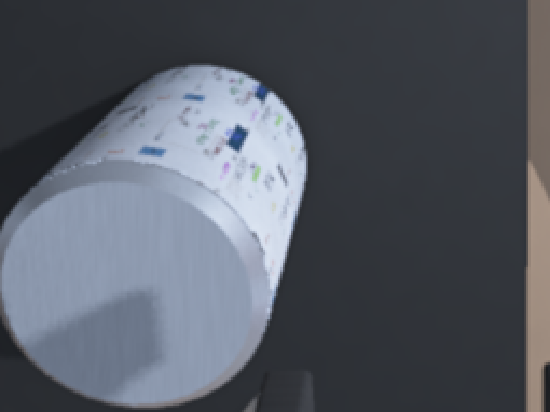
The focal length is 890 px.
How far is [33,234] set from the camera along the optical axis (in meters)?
0.241

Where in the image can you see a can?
(156,242)

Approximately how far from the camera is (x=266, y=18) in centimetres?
32.2

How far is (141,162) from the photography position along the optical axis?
0.770 ft

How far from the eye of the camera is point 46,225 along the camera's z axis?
240 mm

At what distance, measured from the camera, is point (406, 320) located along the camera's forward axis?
1.189 ft

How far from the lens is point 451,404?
14.78 inches

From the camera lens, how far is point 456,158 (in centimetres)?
33.3

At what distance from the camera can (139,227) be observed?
0.777 feet
